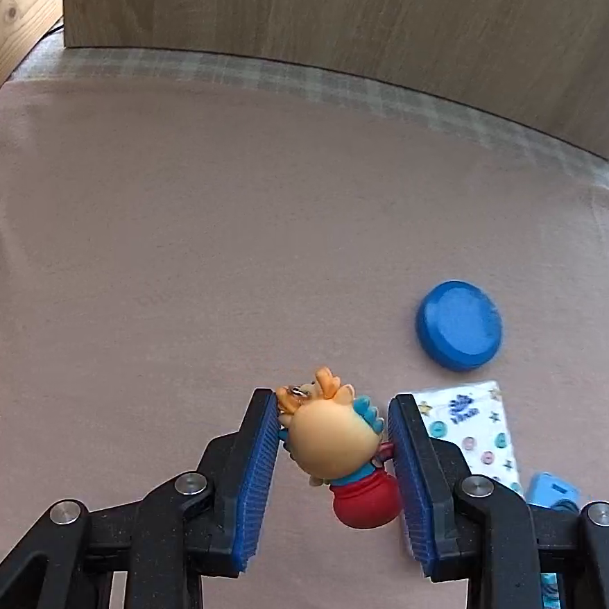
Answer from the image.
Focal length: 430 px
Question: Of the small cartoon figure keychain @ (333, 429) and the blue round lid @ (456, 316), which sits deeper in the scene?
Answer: the blue round lid

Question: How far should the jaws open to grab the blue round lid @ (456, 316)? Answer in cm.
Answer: 4.9 cm

